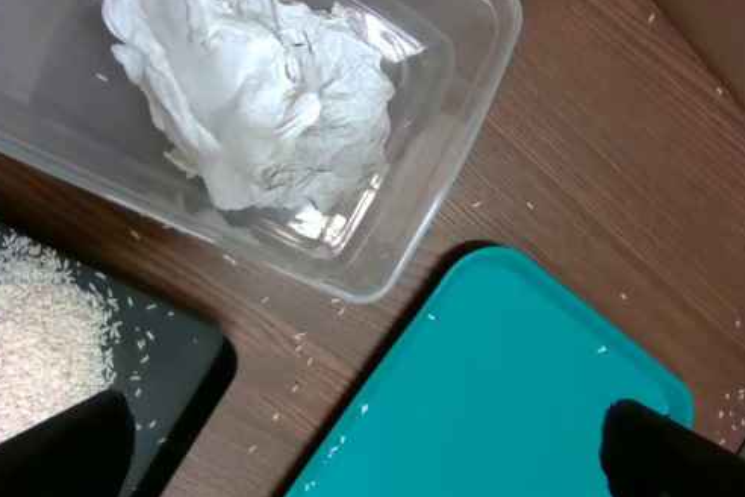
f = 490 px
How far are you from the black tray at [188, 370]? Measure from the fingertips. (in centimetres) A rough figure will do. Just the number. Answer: 28
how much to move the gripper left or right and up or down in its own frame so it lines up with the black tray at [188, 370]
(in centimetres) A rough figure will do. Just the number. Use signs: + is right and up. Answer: (-13, -16)
